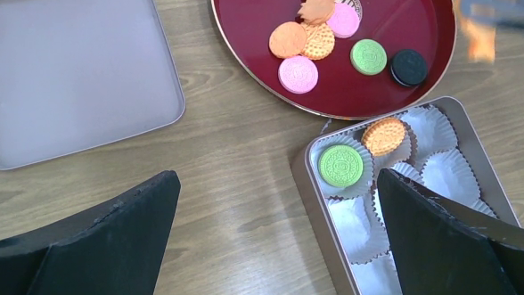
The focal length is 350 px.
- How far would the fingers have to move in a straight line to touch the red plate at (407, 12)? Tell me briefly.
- 380mm away.
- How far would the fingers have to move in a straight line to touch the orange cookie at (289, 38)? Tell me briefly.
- 265mm away.
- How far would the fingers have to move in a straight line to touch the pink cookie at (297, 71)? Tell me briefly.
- 249mm away.
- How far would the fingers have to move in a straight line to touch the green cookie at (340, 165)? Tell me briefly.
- 217mm away.
